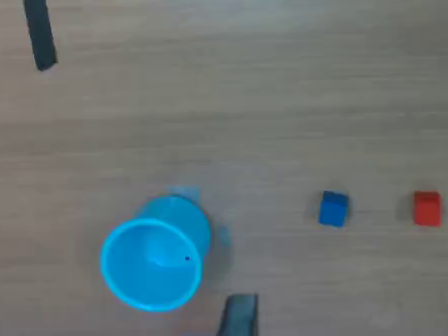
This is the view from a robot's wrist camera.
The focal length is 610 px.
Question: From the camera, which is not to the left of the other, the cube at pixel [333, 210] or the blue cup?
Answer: The cube

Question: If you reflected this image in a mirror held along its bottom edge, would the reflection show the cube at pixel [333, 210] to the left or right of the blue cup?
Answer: Right

